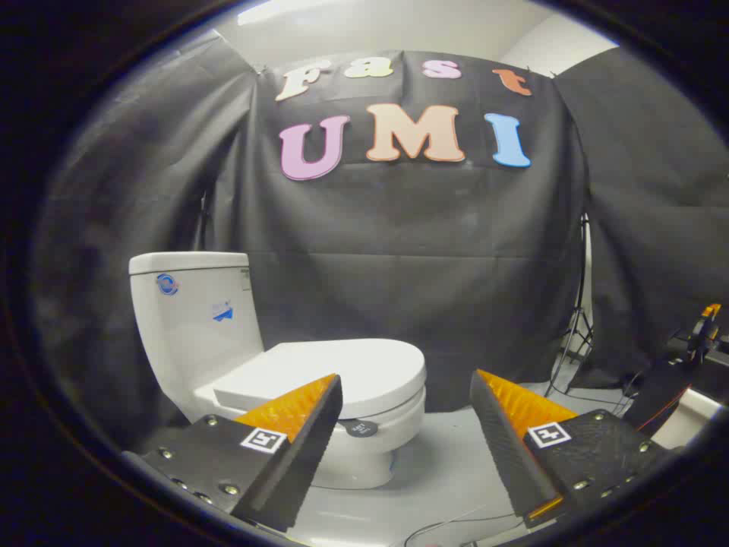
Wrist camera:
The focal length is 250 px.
Tell me if the light stand near x=579, y=327 is beyond 70 cm from the camera. Answer yes or no. Answer: yes
What's the distance between the light stand near x=579, y=327 and the spot at pixel x=443, y=393 in centimeters? Answer: about 78.2 cm
Camera-to-spot at pixel x=206, y=280 range in centimeters? Answer: about 51.7 cm
Kindly provide the distance between the spot at pixel x=506, y=252 and the spot at pixel x=415, y=109. Answer in centimeters. Answer: about 74.7 cm
Is the spot at pixel x=582, y=323 less than 58 cm out from the lens? Answer yes or no. Answer: no
Estimate how far the spot at pixel x=425, y=443 lies from the spot at pixel x=576, y=251 in the physical scene. Answer in centimeters. Answer: about 102.3 cm
What is the direct line distance between the spot at pixel x=582, y=323 and the spot at pixel x=206, y=280 in centimeters? Answer: about 149.8 cm
